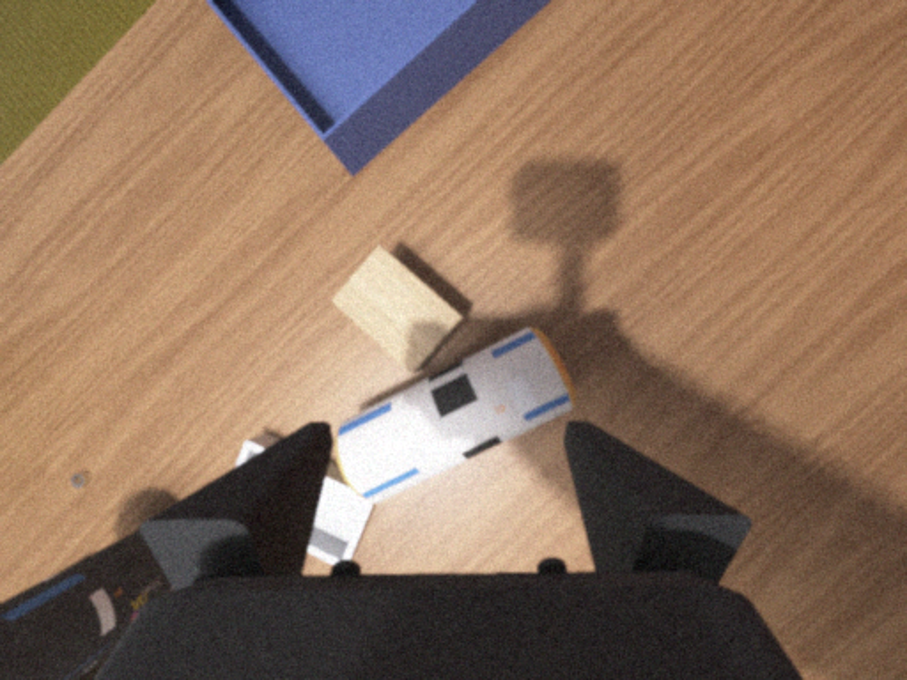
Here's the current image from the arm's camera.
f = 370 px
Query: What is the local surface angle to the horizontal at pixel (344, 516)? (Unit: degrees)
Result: 0
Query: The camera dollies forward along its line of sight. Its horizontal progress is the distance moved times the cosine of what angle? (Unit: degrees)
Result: 85
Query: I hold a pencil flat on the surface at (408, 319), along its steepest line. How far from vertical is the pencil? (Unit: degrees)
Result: 90
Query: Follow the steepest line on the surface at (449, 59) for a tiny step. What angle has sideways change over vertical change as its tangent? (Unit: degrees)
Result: 0
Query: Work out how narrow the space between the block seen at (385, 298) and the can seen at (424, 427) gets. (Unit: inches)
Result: 0.2
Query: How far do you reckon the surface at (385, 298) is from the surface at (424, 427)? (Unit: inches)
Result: 3.0
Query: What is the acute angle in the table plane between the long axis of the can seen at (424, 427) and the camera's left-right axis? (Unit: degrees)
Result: 27
